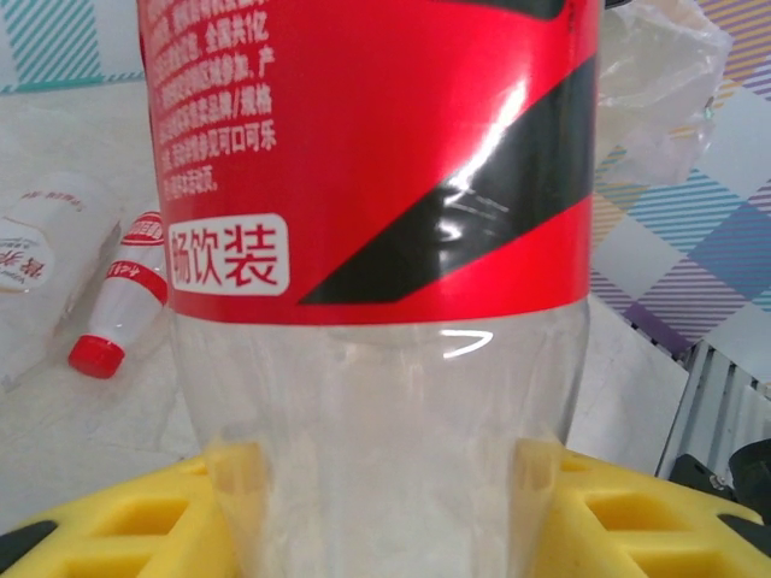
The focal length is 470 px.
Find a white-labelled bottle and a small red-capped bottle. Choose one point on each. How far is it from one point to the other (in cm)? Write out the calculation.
White-labelled bottle: at (36, 259), depth ≈ 29.2 cm
Small red-capped bottle: at (121, 307), depth ≈ 32.0 cm
Gap across the image ≈ 4.9 cm
Depth gap = 32.0 - 29.2 = 2.8 cm
Straight-line distance = √(gap across the image² + depth gap²) = √(4.9² + 2.8²) = 5.6 cm
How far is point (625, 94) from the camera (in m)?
0.239
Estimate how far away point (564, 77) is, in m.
0.064
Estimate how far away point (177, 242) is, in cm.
6.9
